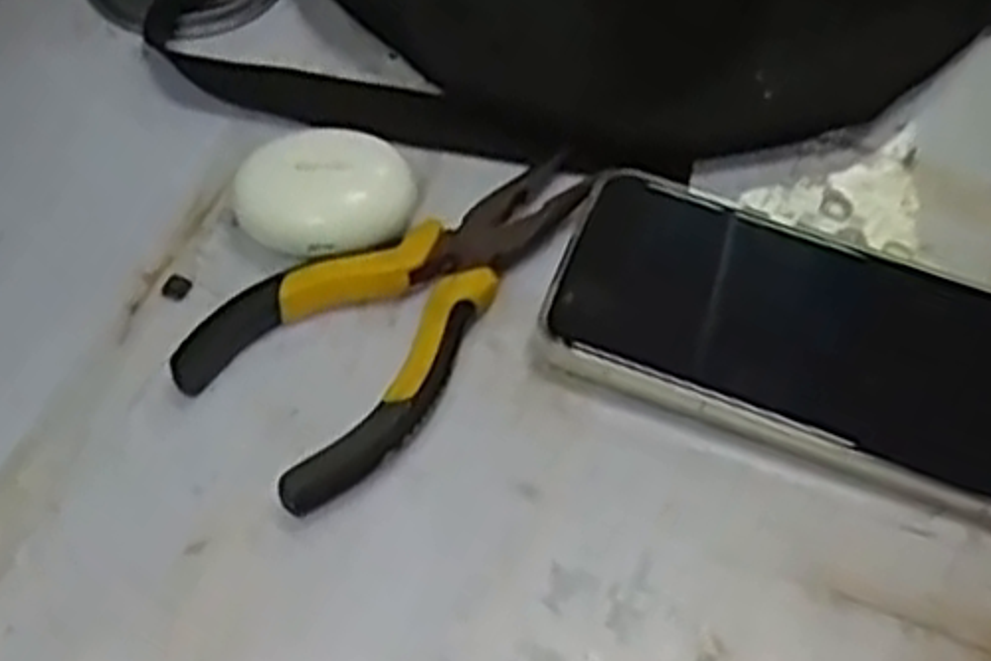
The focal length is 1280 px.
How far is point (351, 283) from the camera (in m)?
0.393
